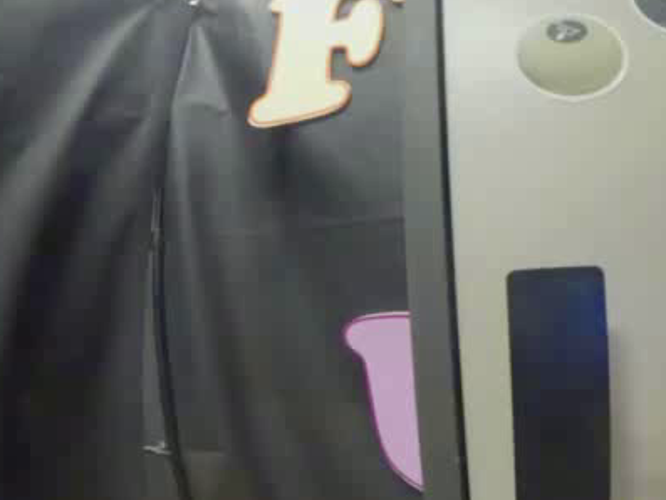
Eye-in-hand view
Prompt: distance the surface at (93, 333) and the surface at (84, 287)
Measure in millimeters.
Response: 94 mm.

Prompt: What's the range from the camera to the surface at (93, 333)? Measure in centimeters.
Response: 95.7 cm.

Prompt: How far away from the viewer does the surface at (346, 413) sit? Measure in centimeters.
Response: 84.7 cm.

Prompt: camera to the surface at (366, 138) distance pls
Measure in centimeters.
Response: 89.0 cm.

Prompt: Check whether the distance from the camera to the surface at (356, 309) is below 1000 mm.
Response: Yes.

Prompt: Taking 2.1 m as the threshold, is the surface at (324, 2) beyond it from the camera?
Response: No.

